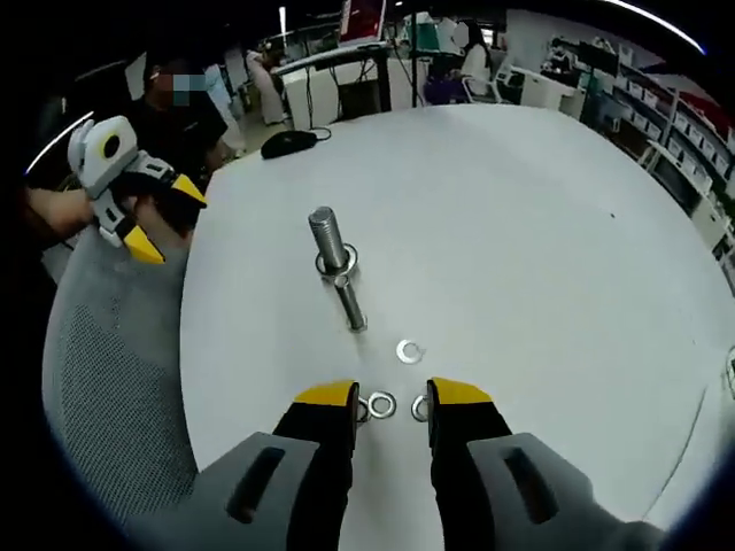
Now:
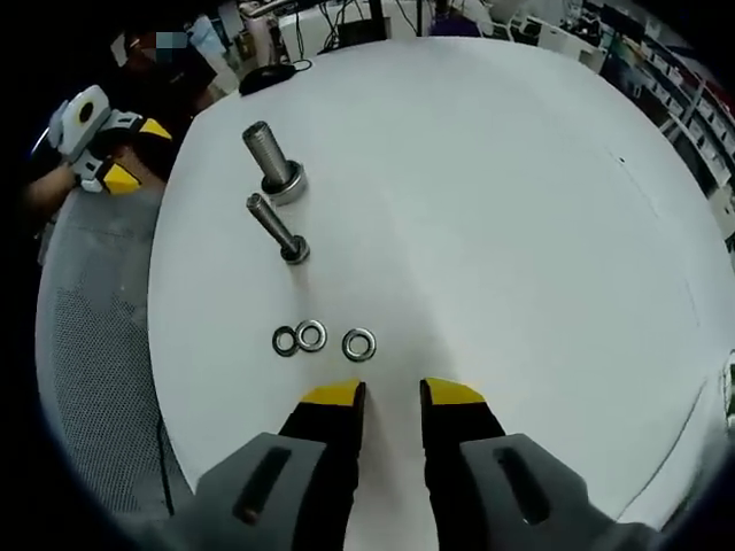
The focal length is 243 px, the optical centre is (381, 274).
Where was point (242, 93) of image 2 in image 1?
[264, 156]
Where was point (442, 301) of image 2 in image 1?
[487, 367]
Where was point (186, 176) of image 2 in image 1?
[215, 238]
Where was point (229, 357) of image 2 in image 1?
hidden
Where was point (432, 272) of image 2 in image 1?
[477, 345]
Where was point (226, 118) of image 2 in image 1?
[252, 180]
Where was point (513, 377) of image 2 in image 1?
[544, 417]
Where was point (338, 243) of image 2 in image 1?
[396, 325]
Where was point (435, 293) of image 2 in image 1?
[481, 362]
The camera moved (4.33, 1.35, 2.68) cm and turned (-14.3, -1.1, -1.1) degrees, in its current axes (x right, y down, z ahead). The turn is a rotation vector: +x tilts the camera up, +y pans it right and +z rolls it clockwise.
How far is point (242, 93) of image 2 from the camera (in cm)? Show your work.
Same point in image 1: (264, 156)
Lens distortion: too large to triangulate
Estimated depth ≈ 29.5 cm
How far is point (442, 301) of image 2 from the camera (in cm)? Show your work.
Same point in image 1: (487, 367)
Lens distortion: too large to triangulate
Estimated depth ≈ 14.0 cm
